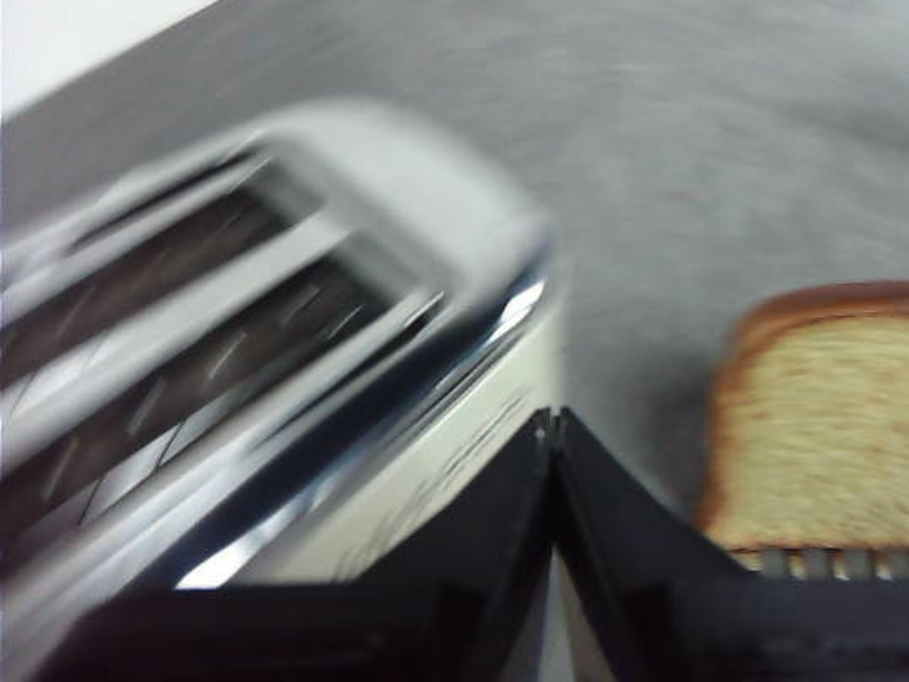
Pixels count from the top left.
[request] In this picture, the bread at (x=859, y=421) is left of the gripper or right?
[reply] right
[request] From the wrist camera view, how far is the toaster at (x=253, y=330) from the fingertips?
[reply] 12.3 centimetres
[request] What is the remaining forward travel for the fingers to reach the bread at (x=859, y=421)?
[reply] 15.1 centimetres
